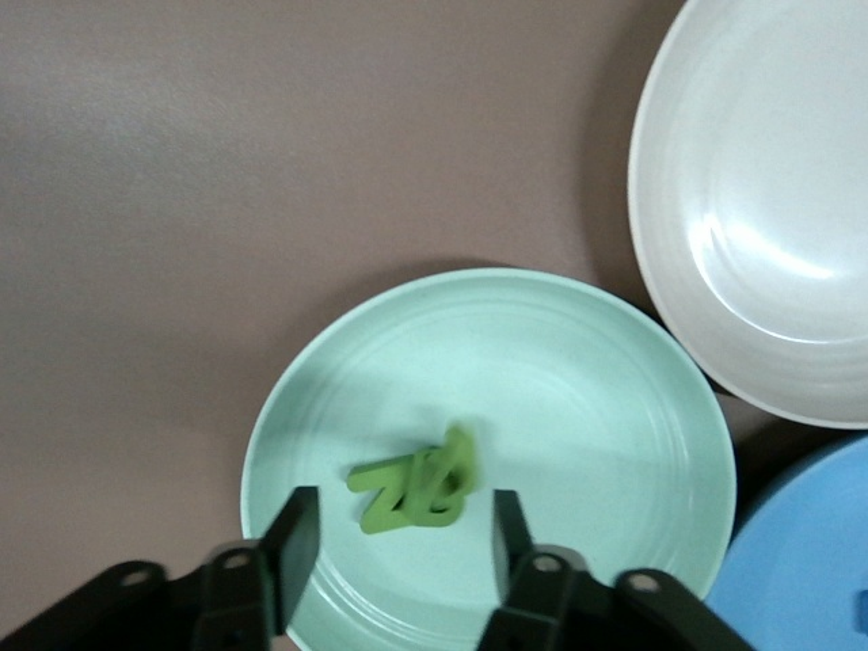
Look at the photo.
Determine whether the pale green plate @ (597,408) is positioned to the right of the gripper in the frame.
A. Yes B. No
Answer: A
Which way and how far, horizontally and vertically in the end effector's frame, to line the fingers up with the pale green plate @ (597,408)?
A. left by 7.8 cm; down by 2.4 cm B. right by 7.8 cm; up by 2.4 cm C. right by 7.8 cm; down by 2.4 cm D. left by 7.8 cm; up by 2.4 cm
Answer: B
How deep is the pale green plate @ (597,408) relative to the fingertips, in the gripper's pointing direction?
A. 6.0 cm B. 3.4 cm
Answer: A
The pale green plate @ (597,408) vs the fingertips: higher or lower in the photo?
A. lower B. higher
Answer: B
